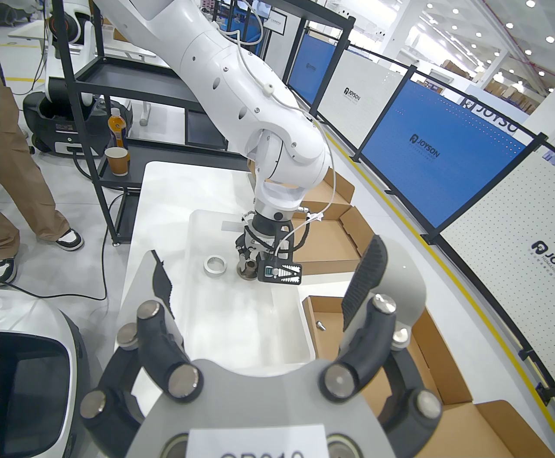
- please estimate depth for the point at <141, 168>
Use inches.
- 33.6 inches
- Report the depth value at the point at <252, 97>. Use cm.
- 26.3 centimeters
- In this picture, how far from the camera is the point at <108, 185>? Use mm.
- 784 millimeters
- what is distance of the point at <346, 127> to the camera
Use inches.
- 107.8 inches
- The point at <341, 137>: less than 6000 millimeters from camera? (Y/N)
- Y
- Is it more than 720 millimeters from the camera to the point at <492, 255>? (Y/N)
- Y
